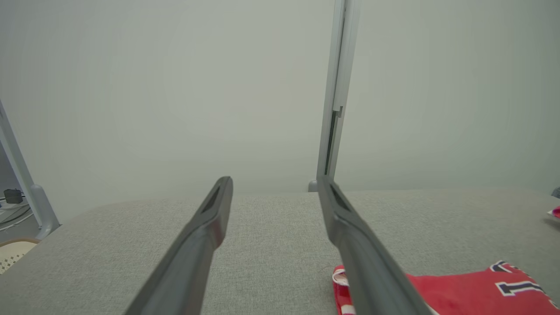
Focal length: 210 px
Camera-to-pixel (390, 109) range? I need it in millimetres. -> 675 mm
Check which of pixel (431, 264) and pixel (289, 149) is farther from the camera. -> pixel (289, 149)
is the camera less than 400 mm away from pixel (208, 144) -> no
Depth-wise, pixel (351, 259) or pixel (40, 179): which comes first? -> pixel (351, 259)
